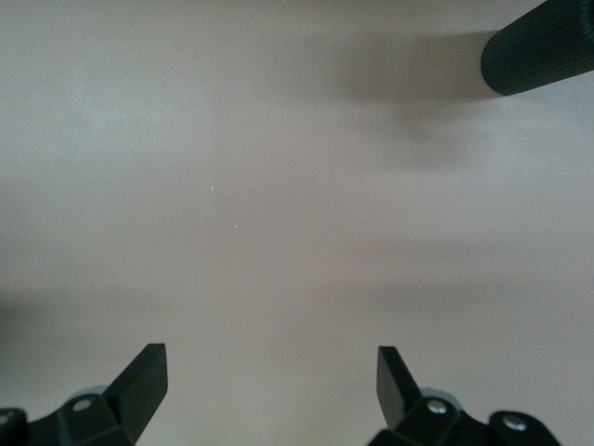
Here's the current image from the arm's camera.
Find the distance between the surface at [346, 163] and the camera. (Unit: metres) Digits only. 0.548
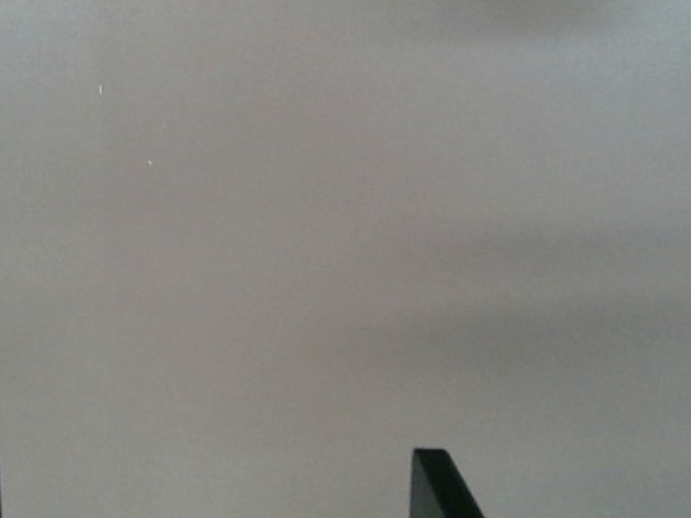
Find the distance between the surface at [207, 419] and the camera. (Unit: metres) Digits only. 0.601
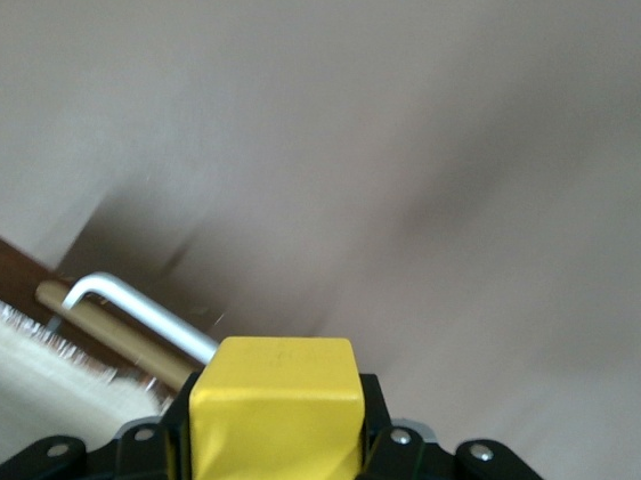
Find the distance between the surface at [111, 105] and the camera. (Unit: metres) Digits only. 0.434
